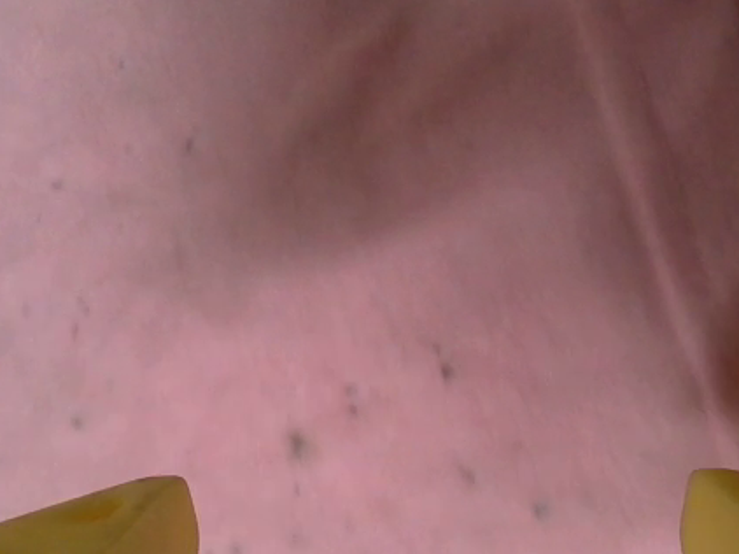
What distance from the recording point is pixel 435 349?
0.121 meters

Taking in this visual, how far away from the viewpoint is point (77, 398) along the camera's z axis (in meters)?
0.152

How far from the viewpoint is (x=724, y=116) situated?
97 millimetres

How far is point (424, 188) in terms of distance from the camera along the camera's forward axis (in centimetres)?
11.6

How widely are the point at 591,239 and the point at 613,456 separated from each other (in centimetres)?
3.8

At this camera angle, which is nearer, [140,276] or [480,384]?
[480,384]

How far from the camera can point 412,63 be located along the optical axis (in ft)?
0.367

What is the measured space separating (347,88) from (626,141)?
47 millimetres

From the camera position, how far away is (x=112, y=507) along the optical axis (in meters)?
0.085

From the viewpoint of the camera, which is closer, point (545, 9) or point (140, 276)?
point (545, 9)

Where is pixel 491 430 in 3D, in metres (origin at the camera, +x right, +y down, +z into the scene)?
(0.022, 0.027, 0.121)

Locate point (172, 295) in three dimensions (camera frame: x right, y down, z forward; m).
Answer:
(-0.038, 0.003, 0.138)

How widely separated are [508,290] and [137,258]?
7.4 centimetres

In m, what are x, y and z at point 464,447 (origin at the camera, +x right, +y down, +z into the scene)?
(0.017, 0.031, 0.123)

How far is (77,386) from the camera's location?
151 millimetres

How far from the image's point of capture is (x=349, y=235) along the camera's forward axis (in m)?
0.122

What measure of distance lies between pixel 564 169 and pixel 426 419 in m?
0.051

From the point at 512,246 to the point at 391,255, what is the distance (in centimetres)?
2.1

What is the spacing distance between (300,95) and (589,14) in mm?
50

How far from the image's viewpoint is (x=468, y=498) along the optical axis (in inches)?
4.93
